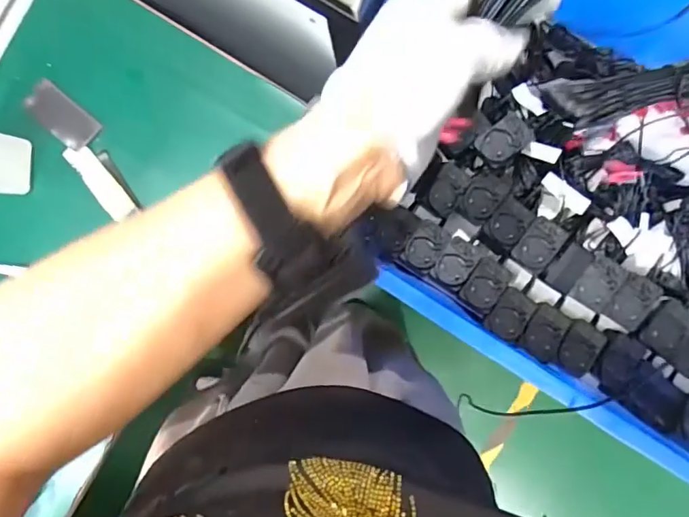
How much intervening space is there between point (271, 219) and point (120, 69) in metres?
0.394

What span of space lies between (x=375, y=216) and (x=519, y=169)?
0.589 feet

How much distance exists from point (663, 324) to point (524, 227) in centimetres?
18.1

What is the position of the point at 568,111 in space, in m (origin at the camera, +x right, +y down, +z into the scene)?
(0.124, -0.081, 0.288)

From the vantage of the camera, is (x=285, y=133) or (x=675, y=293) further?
(x=675, y=293)

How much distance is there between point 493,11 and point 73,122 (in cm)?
41.8

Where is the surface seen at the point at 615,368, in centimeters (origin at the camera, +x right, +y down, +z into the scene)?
(30.2, 12.3, 58.1)

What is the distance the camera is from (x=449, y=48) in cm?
22.9

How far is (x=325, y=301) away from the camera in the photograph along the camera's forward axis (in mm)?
1221

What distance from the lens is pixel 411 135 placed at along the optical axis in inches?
8.89

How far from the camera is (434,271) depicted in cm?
60.2

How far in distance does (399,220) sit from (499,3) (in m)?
0.369

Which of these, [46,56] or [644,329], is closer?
[46,56]

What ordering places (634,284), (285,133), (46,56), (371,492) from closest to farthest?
(285,133), (371,492), (46,56), (634,284)

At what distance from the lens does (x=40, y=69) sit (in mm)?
511

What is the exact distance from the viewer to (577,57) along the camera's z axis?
0.621 meters

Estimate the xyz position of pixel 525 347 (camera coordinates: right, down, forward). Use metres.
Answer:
(0.204, 0.100, 0.586)

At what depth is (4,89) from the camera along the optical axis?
505mm

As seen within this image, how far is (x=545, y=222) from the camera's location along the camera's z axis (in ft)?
1.928

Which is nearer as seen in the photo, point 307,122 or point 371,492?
point 307,122

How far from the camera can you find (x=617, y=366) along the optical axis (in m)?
0.582

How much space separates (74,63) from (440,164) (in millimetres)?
402

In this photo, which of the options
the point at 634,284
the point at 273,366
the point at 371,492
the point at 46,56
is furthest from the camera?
the point at 273,366
